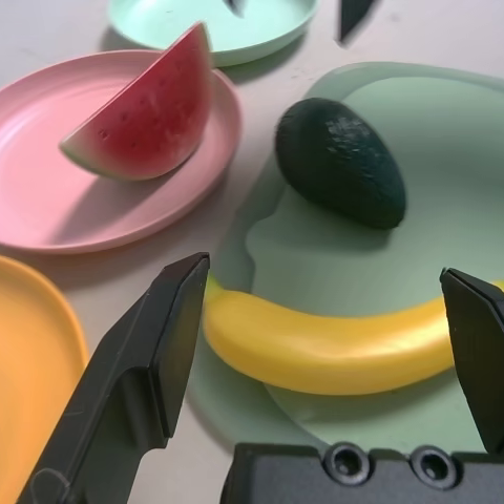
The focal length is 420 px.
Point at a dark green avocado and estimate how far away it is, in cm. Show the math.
Location: (334, 158)
Endpoints: (283, 116), (402, 216)
Size in the image = sqrt((402 - 283)**2 + (216 - 116)**2) = 155 px
Actual size ~ 8.9 cm
Depth = focal length * actual size / size in the image = 420 * 8.9 / 155 = 24.1 cm
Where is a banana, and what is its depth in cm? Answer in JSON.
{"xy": [289, 349], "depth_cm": 18.0}
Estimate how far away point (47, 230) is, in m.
0.260
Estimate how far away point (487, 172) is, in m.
0.280
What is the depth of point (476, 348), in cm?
10.2
